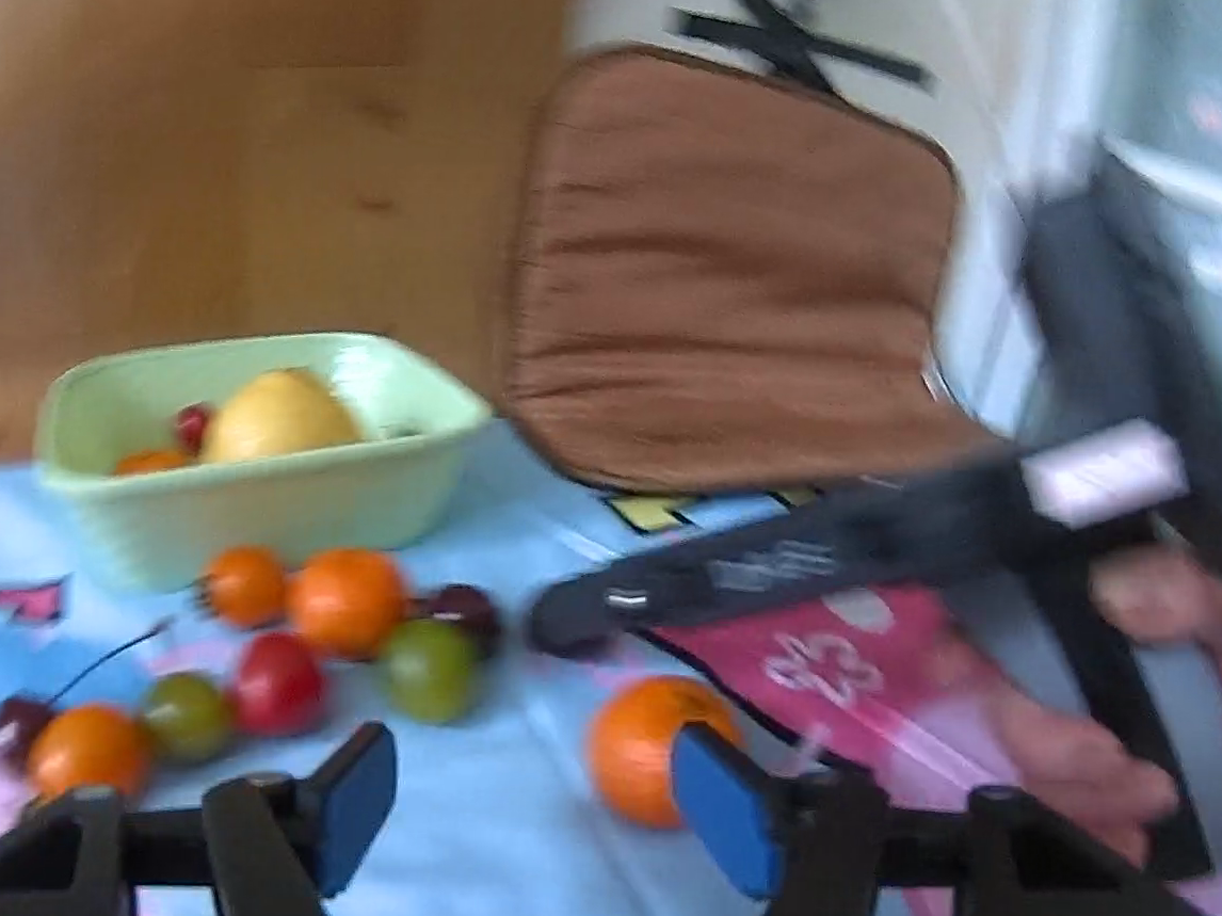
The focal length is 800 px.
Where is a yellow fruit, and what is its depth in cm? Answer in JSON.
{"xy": [286, 411], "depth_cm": 28.8}
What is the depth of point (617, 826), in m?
0.20
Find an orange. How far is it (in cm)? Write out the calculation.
Pixel: (629, 743)
Endpoints: (611, 809), (700, 682)
Span in pixels = sqrt((700 - 611)**2 + (809 - 682)**2) = 155 px
True span ~ 4.1 cm
Depth = focal length * true span / span in pixels = 800 * 4.1 / 155 = 21.2 cm
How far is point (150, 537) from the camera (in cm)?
25.1
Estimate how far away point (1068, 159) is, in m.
0.48
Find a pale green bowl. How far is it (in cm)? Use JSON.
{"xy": [380, 493], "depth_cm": 28.7}
